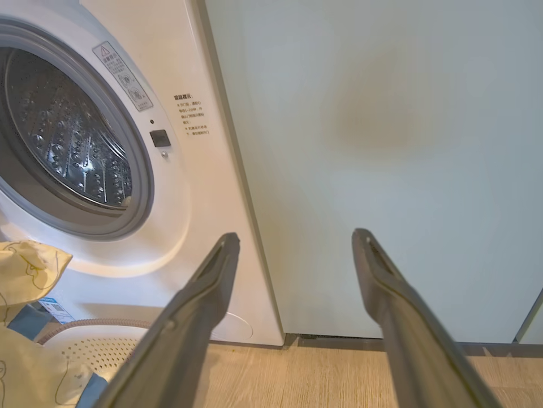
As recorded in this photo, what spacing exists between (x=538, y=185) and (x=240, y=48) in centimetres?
36.4

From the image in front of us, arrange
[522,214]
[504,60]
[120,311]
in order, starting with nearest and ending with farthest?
[504,60] < [522,214] < [120,311]

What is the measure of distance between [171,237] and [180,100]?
240 mm

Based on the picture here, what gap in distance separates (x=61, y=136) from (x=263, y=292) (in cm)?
44.1

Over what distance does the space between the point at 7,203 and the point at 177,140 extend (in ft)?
1.39

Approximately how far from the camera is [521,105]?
24.5cm

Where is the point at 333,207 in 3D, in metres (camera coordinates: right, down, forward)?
(0.082, 0.006, 0.358)

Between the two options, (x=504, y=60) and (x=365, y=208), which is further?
(x=365, y=208)

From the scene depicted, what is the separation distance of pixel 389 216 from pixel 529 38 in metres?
0.23

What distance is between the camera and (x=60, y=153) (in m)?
0.53

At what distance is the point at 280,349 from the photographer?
1.985ft

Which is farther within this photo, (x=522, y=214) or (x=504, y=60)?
(x=522, y=214)

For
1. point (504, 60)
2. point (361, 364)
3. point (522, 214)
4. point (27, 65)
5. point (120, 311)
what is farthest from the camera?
point (120, 311)

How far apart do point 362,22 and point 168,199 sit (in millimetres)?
345

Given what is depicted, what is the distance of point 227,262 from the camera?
9.2 cm

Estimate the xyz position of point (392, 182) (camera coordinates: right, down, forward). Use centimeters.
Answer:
(14.6, -2.6, 32.0)

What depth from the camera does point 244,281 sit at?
1.568ft

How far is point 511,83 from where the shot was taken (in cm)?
23.8

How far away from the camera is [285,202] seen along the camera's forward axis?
1.208ft

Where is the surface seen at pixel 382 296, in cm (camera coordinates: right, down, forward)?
(3.3, 2.7, 7.8)

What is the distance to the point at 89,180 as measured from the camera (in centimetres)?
53.6

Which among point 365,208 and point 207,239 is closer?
point 365,208

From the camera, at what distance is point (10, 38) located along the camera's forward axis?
34.6 cm
